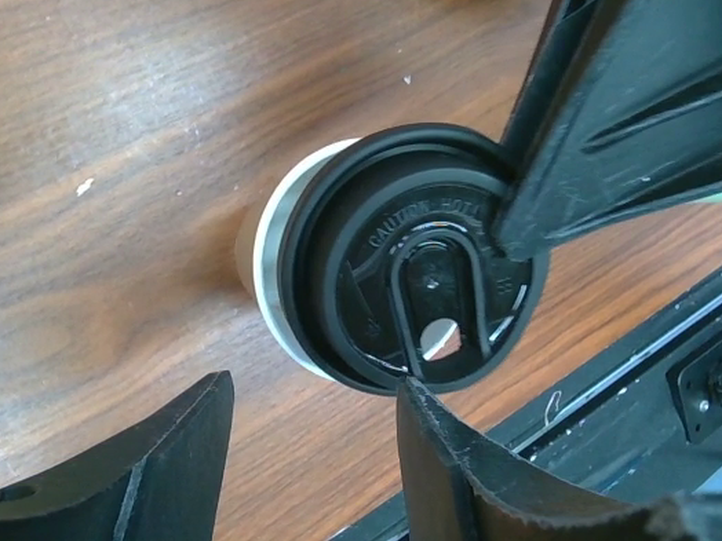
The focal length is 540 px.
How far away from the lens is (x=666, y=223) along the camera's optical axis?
0.404m

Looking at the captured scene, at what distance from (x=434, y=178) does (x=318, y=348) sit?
6.3cm

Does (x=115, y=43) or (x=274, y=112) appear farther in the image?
(x=274, y=112)

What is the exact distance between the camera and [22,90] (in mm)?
221

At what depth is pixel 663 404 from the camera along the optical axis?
41.7 cm

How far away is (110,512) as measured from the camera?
2.59 inches

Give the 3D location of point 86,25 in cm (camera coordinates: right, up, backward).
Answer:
(-11.8, 10.5, -22.9)

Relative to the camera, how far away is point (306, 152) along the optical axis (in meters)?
0.277

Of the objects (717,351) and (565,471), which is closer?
(565,471)

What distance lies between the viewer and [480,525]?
0.210ft

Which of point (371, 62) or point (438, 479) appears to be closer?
point (438, 479)

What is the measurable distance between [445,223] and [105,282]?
0.542 feet

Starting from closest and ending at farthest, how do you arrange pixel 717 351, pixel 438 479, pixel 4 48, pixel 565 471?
pixel 438 479 → pixel 4 48 → pixel 565 471 → pixel 717 351

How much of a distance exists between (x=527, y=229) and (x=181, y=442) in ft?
0.354

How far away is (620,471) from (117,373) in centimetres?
36.2

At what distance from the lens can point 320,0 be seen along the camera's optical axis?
274 millimetres

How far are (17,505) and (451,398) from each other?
29.2cm

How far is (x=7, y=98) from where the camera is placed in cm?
21.9

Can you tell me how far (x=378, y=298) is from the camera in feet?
0.522

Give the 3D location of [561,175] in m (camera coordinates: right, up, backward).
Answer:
(0.054, 0.025, -0.147)

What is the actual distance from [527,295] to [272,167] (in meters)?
0.151

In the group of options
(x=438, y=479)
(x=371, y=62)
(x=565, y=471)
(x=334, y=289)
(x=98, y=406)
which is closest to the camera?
(x=438, y=479)

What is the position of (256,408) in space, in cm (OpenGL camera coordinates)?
(-5.5, -7.2, -27.6)
